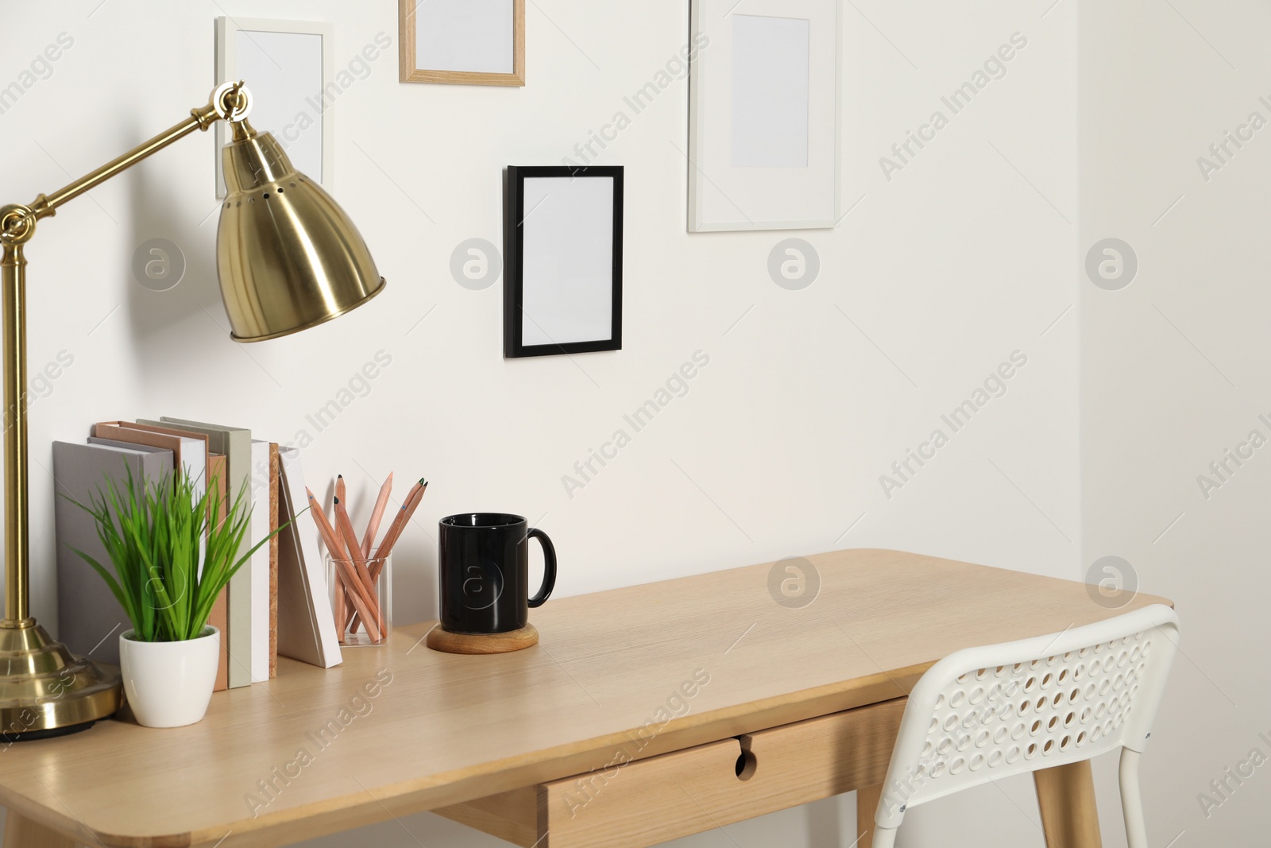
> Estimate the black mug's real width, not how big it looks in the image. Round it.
around 10 cm
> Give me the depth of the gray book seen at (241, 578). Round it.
around 164 cm
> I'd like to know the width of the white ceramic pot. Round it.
around 8 cm
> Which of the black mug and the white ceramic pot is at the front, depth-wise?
the white ceramic pot
